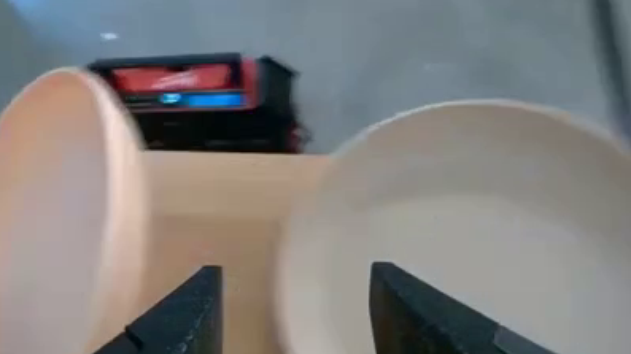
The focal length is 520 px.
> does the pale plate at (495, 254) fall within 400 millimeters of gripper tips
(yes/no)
Yes.
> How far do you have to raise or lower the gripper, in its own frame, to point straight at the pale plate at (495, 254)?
Down: 76 millimeters.
